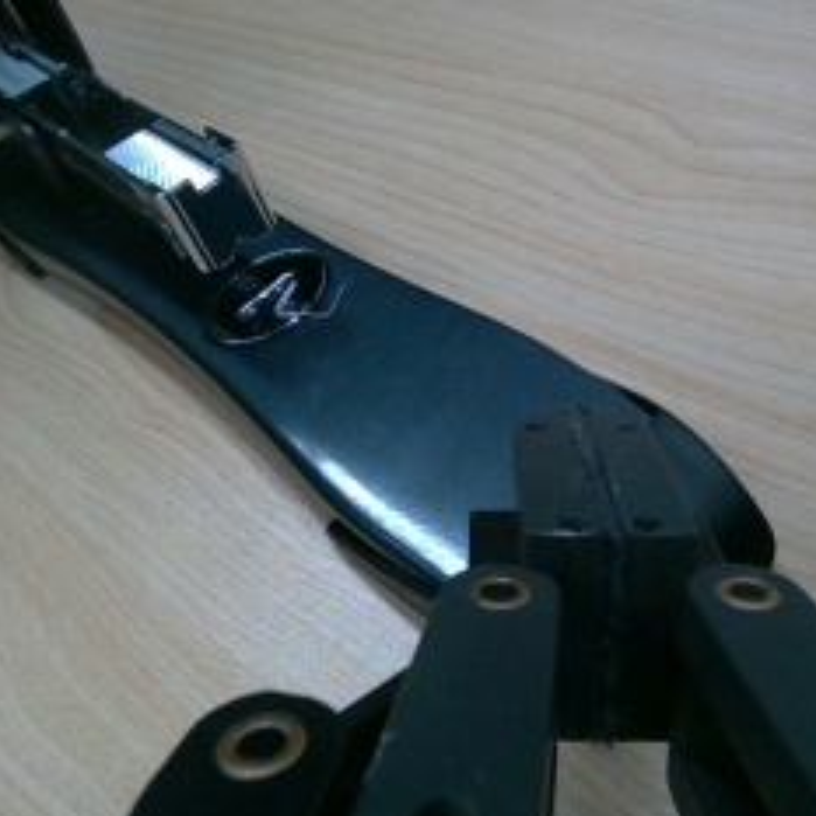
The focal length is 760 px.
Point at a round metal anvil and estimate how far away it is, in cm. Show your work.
Position in the image: (267, 295)
Edges: (209, 316), (332, 275)
Size in the image = sqrt((332 - 209)**2 + (316 - 275)**2) = 130 px
True size ~ 2.8 cm
Distance = focal length * true size / size in the image = 760 * 2.8 / 130 = 16.4 cm
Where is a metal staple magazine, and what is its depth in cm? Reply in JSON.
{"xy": [166, 180], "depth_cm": 15.4}
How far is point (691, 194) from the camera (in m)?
0.185
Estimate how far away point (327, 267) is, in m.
0.169
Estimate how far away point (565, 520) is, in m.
0.079
